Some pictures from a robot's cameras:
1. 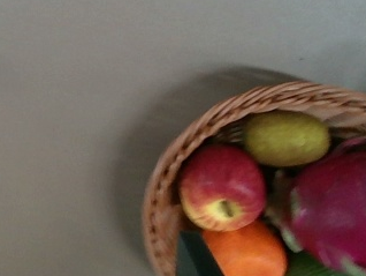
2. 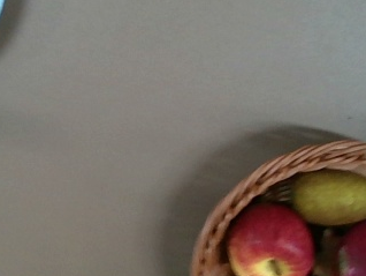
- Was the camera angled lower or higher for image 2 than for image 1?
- higher
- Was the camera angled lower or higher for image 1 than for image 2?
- lower
